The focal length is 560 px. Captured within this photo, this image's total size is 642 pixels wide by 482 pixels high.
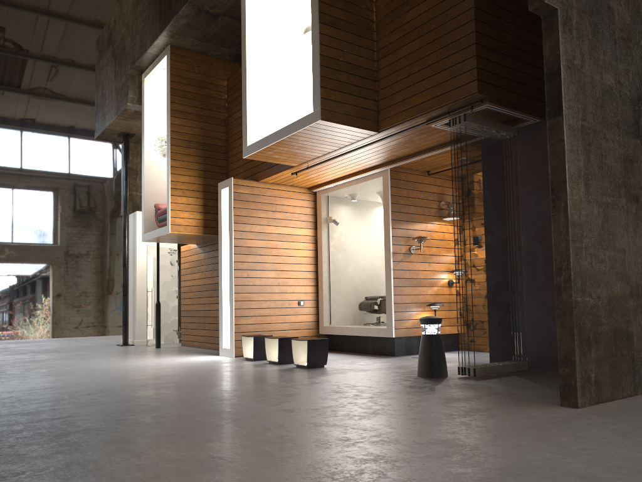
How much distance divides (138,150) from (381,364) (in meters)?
9.57

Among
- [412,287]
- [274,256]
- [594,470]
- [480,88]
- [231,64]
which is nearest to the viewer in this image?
[594,470]

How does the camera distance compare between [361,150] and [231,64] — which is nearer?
[361,150]

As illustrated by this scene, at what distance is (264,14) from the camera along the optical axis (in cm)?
851

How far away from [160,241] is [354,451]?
9.00 m

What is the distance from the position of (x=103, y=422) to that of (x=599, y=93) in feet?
16.1

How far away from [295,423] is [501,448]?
57.5 inches

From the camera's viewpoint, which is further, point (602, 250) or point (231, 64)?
point (231, 64)

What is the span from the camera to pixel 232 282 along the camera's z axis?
31.0 feet

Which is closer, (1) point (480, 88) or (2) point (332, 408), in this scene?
(2) point (332, 408)

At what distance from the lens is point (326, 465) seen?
2.92 meters

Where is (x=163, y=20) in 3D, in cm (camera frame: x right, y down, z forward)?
(-280, -441, 986)

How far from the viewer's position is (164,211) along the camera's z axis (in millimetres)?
10739

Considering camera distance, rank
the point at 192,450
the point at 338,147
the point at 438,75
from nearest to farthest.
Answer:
the point at 192,450 < the point at 438,75 < the point at 338,147

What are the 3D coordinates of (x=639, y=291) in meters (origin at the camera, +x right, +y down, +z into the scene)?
(2.86, 0.20, 4.99)

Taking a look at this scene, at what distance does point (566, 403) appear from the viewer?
4.39 metres

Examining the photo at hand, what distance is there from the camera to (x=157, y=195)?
1149 centimetres

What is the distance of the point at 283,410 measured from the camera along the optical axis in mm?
4479

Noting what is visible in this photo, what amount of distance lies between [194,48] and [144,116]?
1853mm

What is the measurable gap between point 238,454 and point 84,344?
12211 mm

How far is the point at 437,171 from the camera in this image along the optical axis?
30.0ft

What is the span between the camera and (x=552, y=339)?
6676 mm

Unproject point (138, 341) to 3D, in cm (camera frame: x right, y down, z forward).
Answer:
(-433, 173, 1316)
